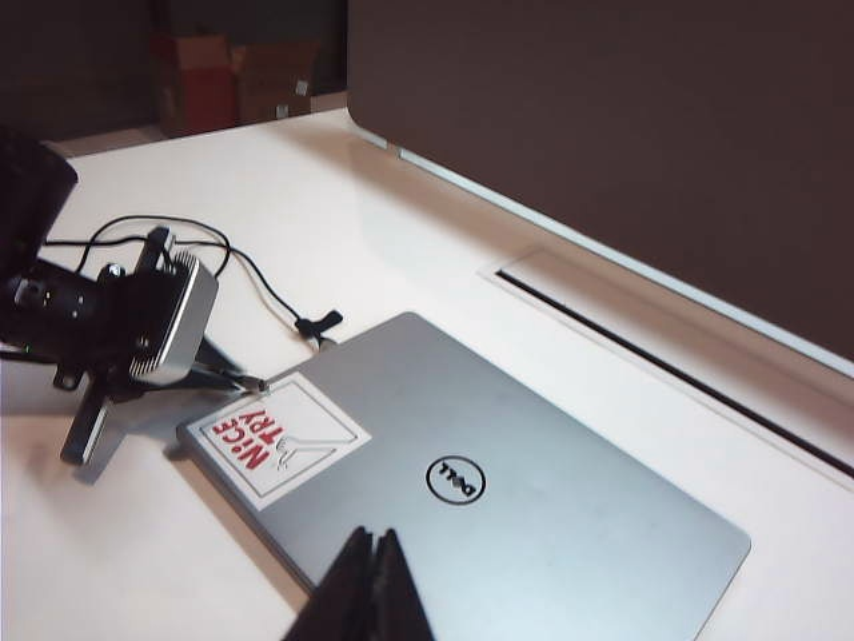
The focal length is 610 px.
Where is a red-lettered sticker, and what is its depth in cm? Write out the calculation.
Pixel: (271, 441)
Edges: (223, 470), (331, 402)
Span in the image = √((331 - 223)² + (470 - 402)²) = 128 px
Actual span ≈ 9.0 cm
Distance from the camera = focal length · actual span / span in the image = 610 · 9.0 / 128 = 42.9 cm
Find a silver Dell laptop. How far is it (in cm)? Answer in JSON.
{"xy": [538, 533], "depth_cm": 38.2}
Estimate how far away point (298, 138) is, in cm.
94.4
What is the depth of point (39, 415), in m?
0.44
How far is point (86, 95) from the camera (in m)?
2.49
